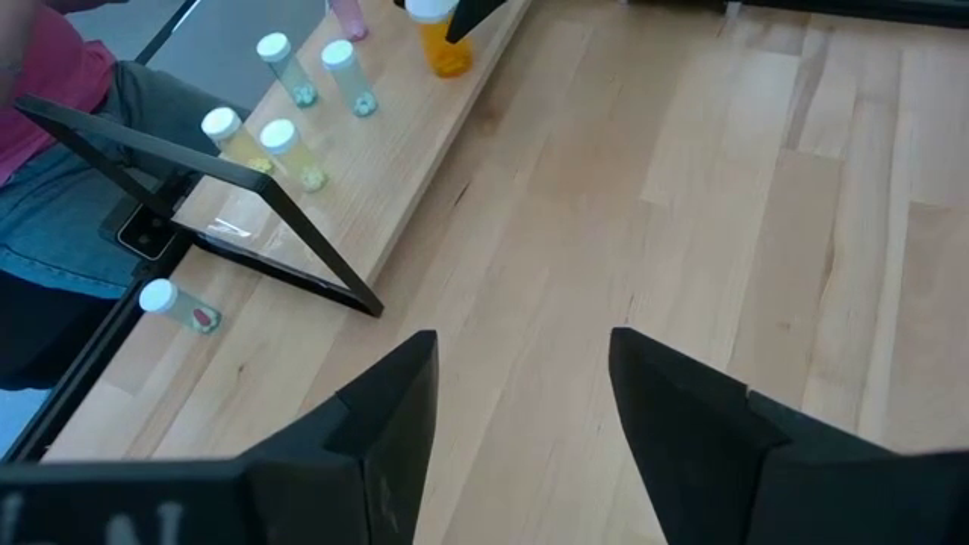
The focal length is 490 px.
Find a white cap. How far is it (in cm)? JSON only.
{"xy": [159, 294], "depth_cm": 36.8}
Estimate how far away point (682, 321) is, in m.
0.357
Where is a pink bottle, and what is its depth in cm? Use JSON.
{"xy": [355, 29], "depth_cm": 47.2}
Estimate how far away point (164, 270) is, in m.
0.452
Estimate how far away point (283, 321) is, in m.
0.412
